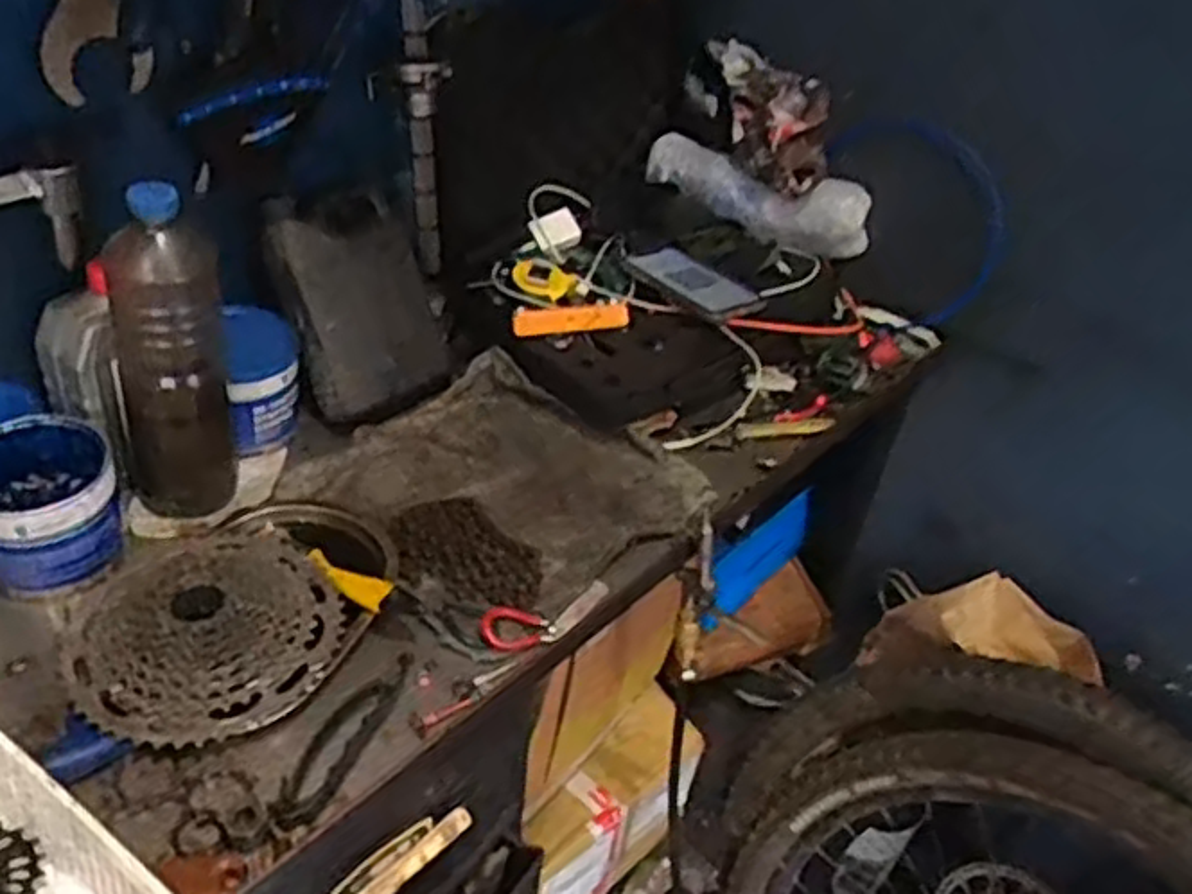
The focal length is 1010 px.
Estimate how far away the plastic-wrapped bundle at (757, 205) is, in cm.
110.2
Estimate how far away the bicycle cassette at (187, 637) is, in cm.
69.6
